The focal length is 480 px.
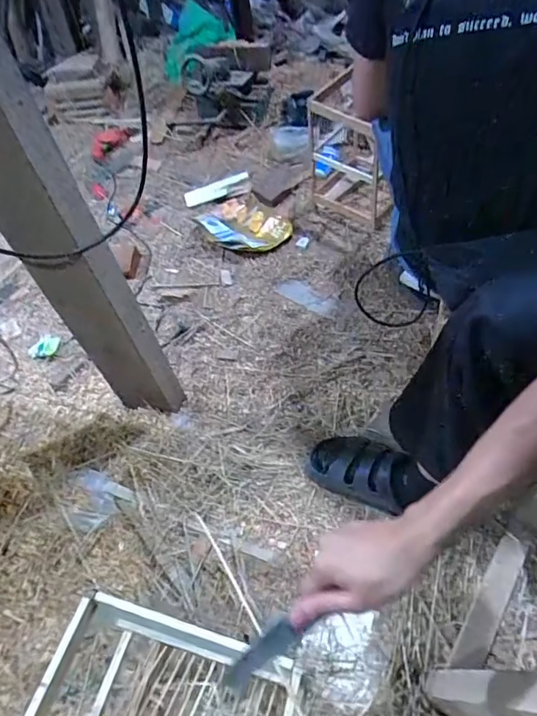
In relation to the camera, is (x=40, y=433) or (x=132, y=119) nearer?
(x=40, y=433)

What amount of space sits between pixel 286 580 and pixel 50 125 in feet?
6.883

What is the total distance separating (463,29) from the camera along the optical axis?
503 millimetres

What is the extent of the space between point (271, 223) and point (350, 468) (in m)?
0.838

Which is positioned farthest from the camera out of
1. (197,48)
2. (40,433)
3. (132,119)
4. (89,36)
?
(89,36)

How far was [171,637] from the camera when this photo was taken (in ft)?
1.463

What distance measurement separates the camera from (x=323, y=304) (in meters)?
1.225

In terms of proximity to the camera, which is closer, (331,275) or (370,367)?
(370,367)

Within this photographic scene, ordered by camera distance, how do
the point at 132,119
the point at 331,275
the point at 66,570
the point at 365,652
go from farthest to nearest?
the point at 132,119 → the point at 331,275 → the point at 66,570 → the point at 365,652

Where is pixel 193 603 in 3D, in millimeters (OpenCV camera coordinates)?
(-120, 391, 757)

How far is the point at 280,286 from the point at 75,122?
1.362 metres

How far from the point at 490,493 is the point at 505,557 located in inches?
17.48

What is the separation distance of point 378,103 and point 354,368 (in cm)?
52.4

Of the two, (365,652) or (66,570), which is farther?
(66,570)

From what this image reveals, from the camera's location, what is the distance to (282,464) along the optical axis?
2.999ft

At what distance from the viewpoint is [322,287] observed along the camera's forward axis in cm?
126.1

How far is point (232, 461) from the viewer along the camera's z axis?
909 mm

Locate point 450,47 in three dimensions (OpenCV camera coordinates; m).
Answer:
(0.202, -0.344, 0.527)

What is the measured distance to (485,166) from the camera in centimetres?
69.6

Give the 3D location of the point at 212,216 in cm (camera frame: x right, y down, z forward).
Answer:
(-17.4, -44.1, 147.6)

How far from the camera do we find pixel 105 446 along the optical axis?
0.948m

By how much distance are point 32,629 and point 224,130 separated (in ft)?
5.065

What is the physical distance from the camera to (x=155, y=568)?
0.796 metres
